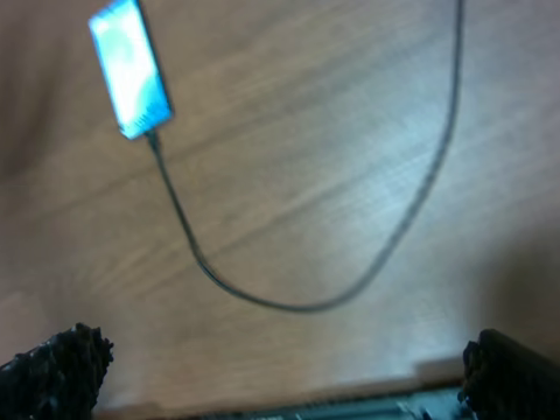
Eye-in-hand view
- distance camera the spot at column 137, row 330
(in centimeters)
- About 47.0 centimeters.
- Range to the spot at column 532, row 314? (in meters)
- About 0.298 meters.
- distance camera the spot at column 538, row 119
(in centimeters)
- About 29.2 centimeters.
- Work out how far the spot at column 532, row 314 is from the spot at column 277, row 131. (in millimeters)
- About 278 millimeters.
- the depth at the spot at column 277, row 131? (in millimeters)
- About 384 millimeters.
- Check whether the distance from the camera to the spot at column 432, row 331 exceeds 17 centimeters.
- Yes.
